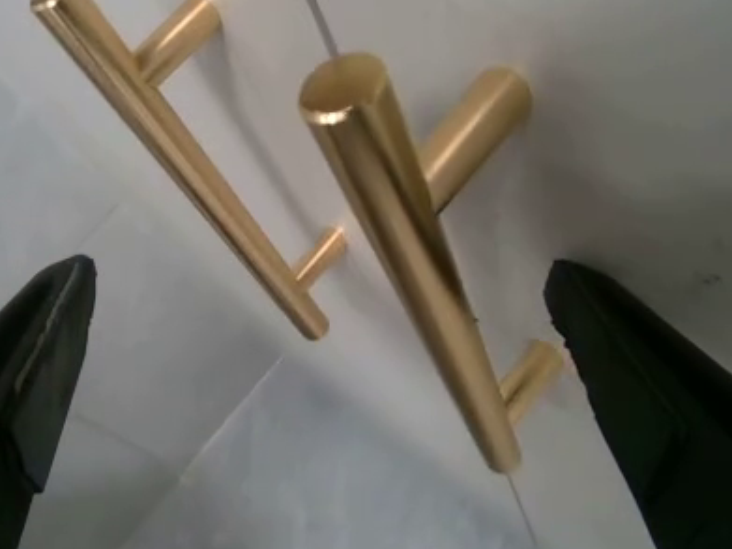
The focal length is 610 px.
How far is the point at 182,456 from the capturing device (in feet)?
2.71

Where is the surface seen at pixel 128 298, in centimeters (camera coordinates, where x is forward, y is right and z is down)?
(66.7, -27.1, 2.7)

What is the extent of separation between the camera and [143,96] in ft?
0.50

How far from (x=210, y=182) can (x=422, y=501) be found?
2.119ft

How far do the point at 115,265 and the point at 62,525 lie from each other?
35.5 cm

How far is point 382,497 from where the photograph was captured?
0.75 meters

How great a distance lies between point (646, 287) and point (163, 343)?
2.251ft

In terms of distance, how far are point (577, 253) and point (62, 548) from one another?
2.683 feet

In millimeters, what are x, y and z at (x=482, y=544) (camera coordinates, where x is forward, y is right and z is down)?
(695, 126, 300)

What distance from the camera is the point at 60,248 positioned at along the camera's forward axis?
579 millimetres

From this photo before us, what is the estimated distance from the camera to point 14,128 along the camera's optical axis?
505 millimetres

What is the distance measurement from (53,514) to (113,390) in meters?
0.18

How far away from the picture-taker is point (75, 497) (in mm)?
720

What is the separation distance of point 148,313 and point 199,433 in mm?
227

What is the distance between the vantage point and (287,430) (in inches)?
32.95

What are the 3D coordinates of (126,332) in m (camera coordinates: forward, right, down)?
(0.680, -0.279, 0.067)

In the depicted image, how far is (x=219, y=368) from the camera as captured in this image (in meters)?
0.82

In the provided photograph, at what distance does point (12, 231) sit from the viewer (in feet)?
1.76
